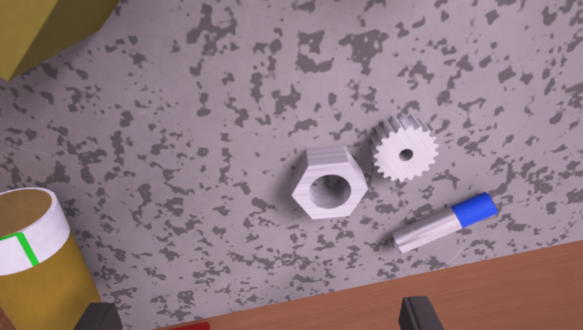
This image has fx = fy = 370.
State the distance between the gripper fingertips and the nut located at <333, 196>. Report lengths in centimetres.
5.3 centimetres

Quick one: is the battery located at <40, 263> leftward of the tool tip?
yes

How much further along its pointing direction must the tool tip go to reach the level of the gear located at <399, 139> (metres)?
0.033 metres

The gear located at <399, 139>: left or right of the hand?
right

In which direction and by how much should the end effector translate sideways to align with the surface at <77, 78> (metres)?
0.063 metres left

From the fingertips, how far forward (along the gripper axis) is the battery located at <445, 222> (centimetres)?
3.8 centimetres

